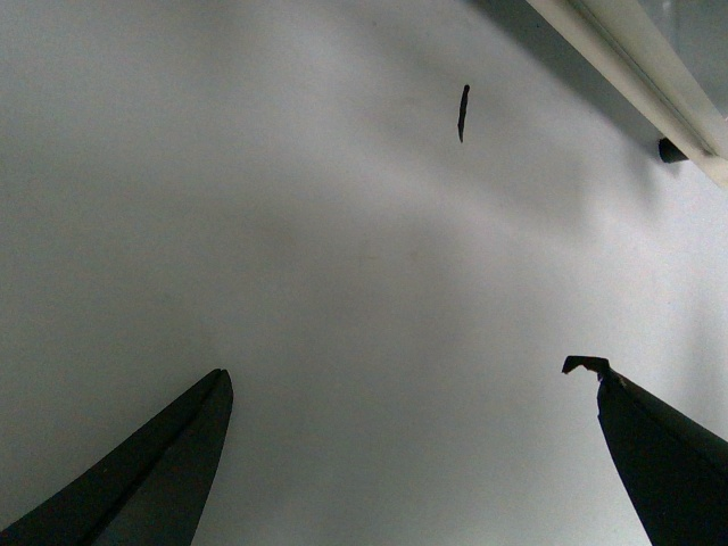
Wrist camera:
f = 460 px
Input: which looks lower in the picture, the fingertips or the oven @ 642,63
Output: In the picture, the fingertips appear lower than the oven @ 642,63.
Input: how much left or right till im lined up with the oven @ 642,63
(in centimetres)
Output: The lateral move that lines the hand up with the oven @ 642,63 is 9.7 cm right.
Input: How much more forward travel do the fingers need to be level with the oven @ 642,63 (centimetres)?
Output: Only counting the approach direction, the oven @ 642,63 is forward of the fingertip plane by 11.2 cm.
